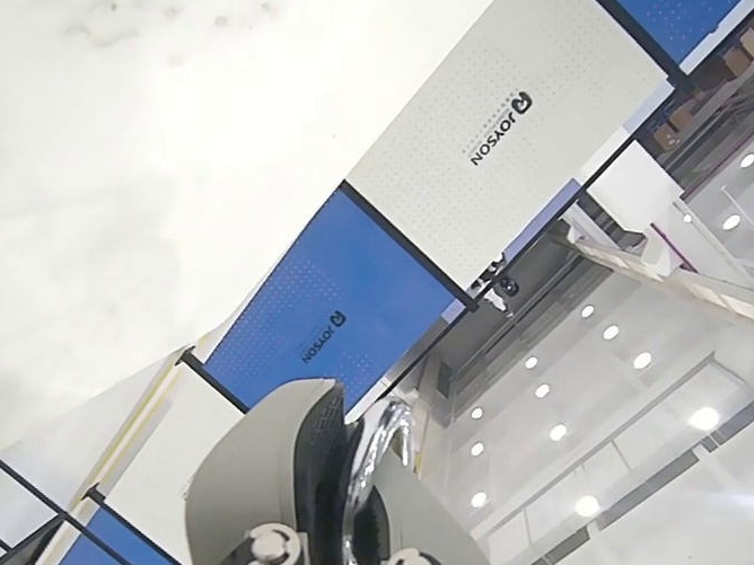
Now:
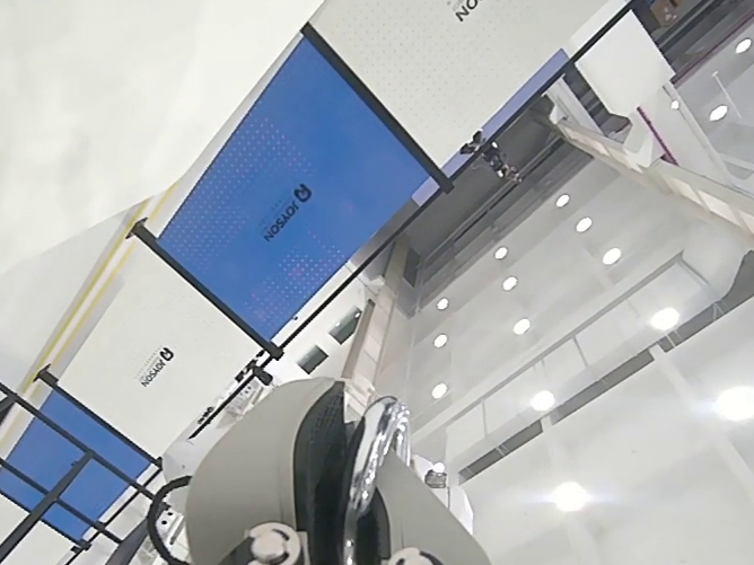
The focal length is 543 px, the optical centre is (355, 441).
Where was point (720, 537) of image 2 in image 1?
out of view
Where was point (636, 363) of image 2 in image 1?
[680, 465]
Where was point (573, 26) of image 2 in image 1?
[581, 159]
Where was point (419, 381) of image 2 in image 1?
[458, 490]
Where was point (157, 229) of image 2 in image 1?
[204, 355]
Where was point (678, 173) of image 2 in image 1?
[699, 279]
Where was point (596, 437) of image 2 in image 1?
[647, 542]
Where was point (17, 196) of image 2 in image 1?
[89, 347]
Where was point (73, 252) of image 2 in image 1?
[128, 379]
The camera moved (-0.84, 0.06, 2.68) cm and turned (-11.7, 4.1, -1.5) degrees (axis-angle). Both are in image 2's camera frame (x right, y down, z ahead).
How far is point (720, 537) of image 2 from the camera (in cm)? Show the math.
Match in image 1: out of view, so can't triangulate
Depth by eye ≈ 764.5 cm
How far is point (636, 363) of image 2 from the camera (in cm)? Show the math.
Match in image 1: (680, 465)
Lens distortion: small
Corrected for the turn = (680, 465) rotated by (11.7, -4.1, 1.5) degrees = (633, 362)
Disparity in x = 633 - 636 = -3 px, too small to triangulate
Depth by eye ≈ 947.0 cm
